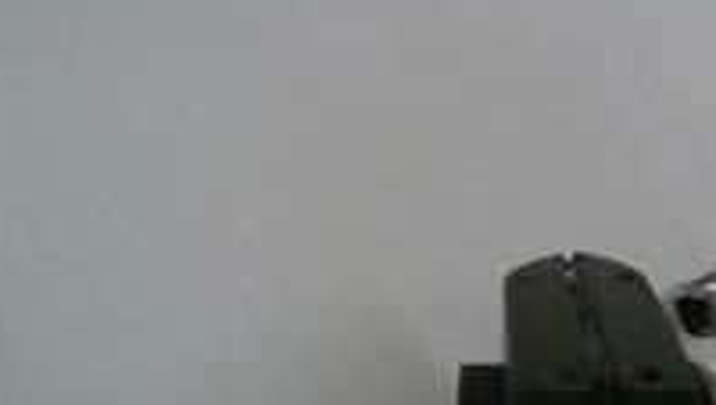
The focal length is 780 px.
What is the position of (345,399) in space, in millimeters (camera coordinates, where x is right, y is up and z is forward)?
(-2, -33, 132)

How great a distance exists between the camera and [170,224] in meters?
0.149

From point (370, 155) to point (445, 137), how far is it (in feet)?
0.052

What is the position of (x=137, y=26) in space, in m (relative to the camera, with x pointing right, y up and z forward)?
(-0.043, 0.035, 0.171)

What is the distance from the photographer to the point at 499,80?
0.547 ft

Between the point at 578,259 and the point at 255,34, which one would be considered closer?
the point at 578,259

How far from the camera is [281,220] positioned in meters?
0.149

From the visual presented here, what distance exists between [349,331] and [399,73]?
0.058 metres

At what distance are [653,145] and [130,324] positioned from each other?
0.107 m

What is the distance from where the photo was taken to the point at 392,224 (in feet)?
0.489

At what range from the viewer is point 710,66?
170 millimetres

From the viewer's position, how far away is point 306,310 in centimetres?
14.0

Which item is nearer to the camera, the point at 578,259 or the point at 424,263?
the point at 578,259

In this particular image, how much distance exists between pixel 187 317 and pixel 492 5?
95 millimetres

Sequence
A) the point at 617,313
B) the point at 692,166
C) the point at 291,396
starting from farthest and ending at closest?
the point at 692,166
the point at 291,396
the point at 617,313

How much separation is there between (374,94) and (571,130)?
4.1cm

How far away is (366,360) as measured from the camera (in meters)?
0.136

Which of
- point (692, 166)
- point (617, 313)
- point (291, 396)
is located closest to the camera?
point (617, 313)

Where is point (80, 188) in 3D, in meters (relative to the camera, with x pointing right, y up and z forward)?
(-0.049, 0.002, 0.152)

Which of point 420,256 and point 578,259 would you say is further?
point 420,256

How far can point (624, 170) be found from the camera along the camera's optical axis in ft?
0.512

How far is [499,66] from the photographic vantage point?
0.168 meters
